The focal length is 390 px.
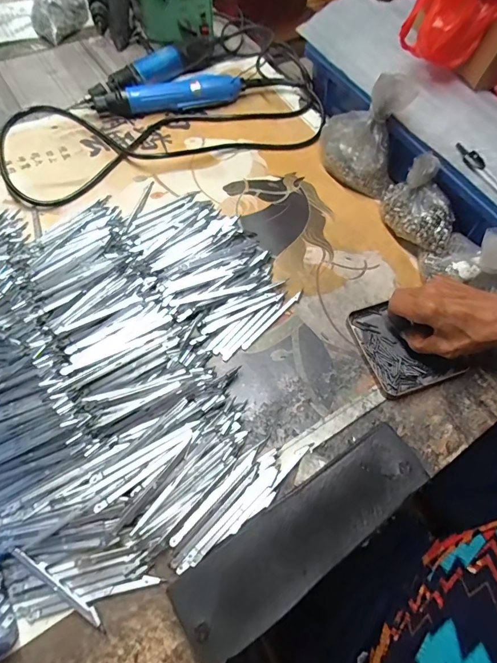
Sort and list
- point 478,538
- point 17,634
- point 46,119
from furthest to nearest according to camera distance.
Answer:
point 46,119 → point 478,538 → point 17,634

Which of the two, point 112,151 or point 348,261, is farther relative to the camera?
point 112,151

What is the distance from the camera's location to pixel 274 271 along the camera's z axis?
0.435 m

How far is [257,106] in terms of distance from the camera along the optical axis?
58.2 cm

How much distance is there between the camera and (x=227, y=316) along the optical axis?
0.400 metres

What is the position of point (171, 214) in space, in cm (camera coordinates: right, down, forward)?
(-9.0, -14.1, 45.9)

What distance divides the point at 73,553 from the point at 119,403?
0.354ft

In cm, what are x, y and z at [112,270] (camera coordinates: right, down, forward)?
(-13.3, -6.1, 38.7)

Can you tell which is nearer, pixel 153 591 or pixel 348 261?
pixel 153 591

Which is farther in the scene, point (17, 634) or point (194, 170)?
point (194, 170)

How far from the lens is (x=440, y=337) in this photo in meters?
0.339

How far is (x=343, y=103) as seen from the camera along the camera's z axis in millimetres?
541

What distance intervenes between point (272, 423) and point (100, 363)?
15.9cm

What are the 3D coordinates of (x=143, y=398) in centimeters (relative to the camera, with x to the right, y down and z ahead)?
(-8.7, 5.5, 33.6)

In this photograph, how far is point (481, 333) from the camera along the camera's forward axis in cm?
31.8

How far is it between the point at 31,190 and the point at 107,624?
0.454 m

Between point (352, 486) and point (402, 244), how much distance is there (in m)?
0.281

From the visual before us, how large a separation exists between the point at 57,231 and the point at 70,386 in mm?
210

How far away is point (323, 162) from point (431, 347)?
0.296m

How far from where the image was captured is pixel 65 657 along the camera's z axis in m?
0.286

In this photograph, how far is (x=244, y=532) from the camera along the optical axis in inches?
12.10

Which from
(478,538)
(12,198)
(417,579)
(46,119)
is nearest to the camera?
(478,538)

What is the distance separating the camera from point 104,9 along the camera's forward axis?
0.675 m
